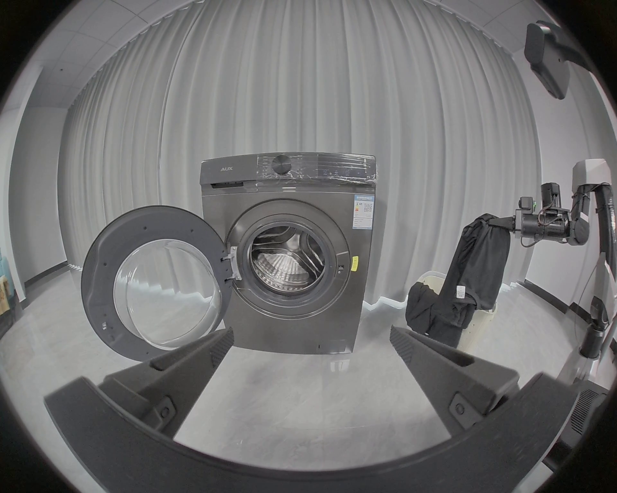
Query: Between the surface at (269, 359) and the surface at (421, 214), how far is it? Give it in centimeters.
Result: My estimate is 114.4 cm.
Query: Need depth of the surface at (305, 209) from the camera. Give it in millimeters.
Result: 528 mm from the camera.
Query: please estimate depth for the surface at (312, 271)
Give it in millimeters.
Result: It's 669 mm away.
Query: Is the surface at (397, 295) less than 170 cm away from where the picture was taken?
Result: Yes
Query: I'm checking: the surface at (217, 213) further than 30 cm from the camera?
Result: Yes
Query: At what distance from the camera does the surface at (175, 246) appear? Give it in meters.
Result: About 0.367 m.
